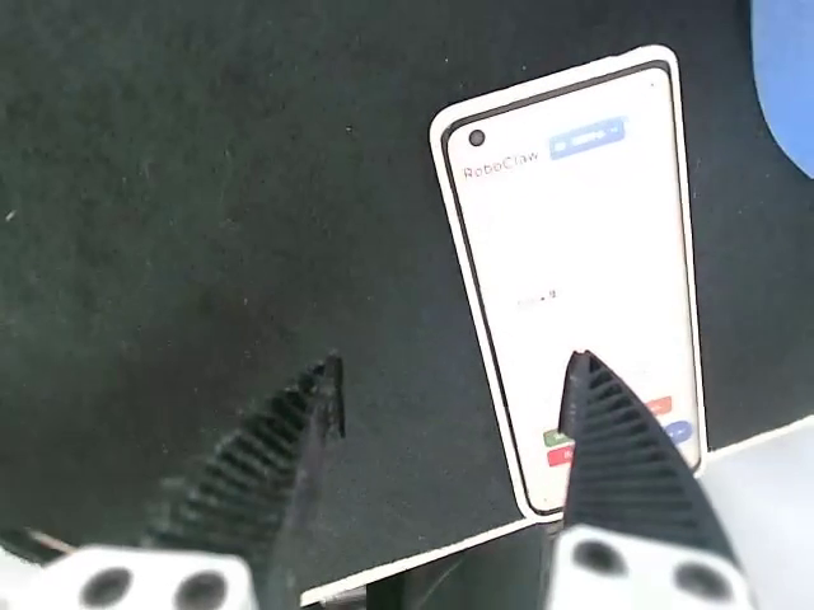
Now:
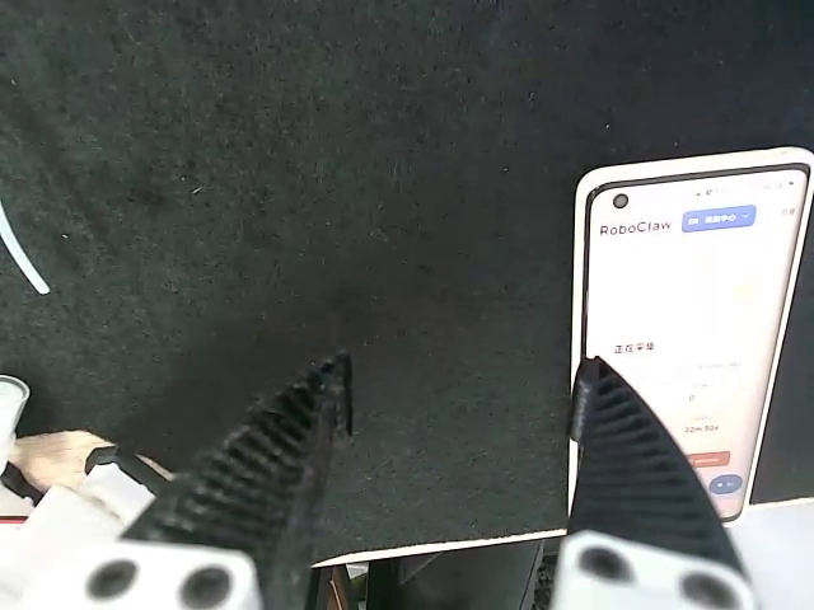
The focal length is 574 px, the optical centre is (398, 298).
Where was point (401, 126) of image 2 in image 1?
[222, 98]
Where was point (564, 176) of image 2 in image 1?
[414, 124]
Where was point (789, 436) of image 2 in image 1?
[728, 366]
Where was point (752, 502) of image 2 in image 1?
[710, 450]
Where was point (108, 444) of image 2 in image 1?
out of view
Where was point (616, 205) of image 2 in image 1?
[473, 143]
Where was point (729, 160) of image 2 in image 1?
[582, 73]
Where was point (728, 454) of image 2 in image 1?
[669, 399]
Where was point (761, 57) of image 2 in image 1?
out of view
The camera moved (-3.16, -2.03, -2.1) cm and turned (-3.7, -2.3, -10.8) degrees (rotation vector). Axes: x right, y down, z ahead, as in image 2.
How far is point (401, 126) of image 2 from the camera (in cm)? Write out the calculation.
In image 1: (222, 98)
Lens distortion: small
With the camera's turn undone = (222, 98) rotated by (3.7, 2.3, 10.8) degrees = (287, 30)
Disparity in x = 287 - 401 = -114 px
Pixels from centre = 287 - 398 = -111 px
Depth = (focal length · move right - pixels from centre · move ahead) / disparity = (574 · (-3.16) - (-111) · (-2.1)) / (-114) = (-1813.84 - 233.1) / (-114) = -2046.94 / (-114) = 18.0 cm
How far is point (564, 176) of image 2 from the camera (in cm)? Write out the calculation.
In image 1: (414, 124)
Lens distortion: small
With the camera's turn undone = (414, 124) rotated by (3.7, 2.3, 10.8) degrees = (474, 91)
Disparity in x = 474 - 564 = -90 px
Pixels from centre = 474 - 398 = 76 px
Depth = (focal length · move right - pixels from centre · move ahead) / disparity = (574 · (-3.16) - 76 · (-2.1)) / (-90) = (-1813.84 - (-159.6)) / (-90) = -1654.24 / (-90) = 18.4 cm
